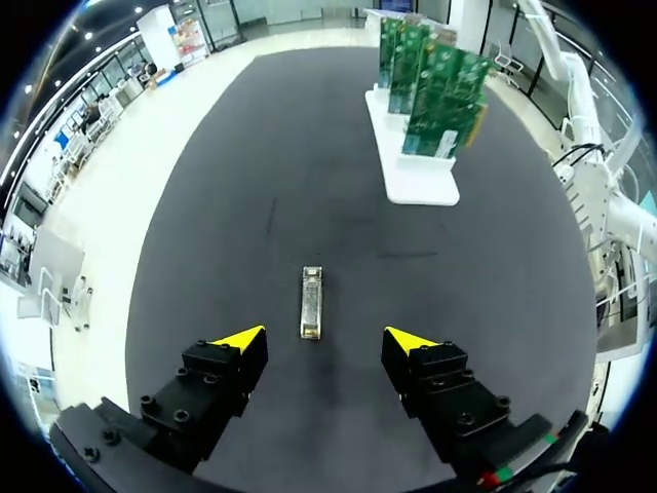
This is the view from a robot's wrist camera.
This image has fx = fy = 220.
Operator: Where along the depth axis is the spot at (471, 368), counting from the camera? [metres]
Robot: About 0.137 metres
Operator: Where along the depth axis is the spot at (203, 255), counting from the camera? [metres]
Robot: About 0.191 metres
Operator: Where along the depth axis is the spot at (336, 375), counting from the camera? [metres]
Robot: About 0.146 metres
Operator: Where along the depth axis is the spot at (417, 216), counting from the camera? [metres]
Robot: About 0.196 metres
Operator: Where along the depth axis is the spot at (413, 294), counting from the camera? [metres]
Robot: About 0.168 metres
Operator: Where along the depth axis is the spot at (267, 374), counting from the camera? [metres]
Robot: About 0.148 metres
